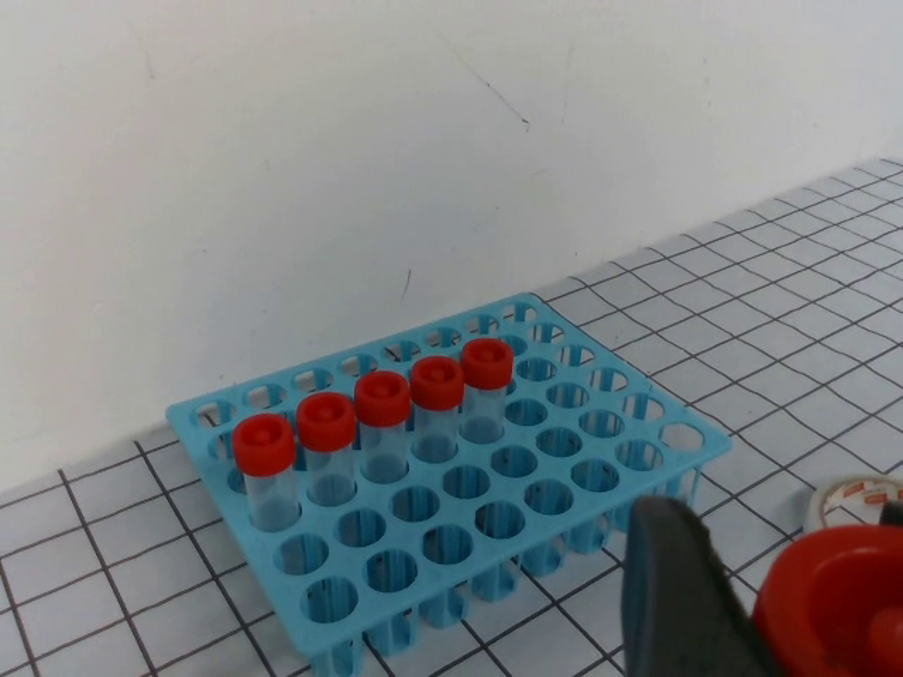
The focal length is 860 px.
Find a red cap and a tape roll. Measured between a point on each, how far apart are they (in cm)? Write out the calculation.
Red cap: at (325, 416), depth ≈ 43.8 cm
Tape roll: at (872, 490), depth ≈ 53.1 cm
Difference in the image plane ≈ 32.7 cm
Depth difference = 53.1 − 43.8 = 9.3 cm
Total distance = √(difference in the image plane² + depth difference²) = √(32.7² + 9.3²) = 34.0 cm
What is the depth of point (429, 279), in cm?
66.3
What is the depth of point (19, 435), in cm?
54.0
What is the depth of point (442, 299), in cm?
68.0
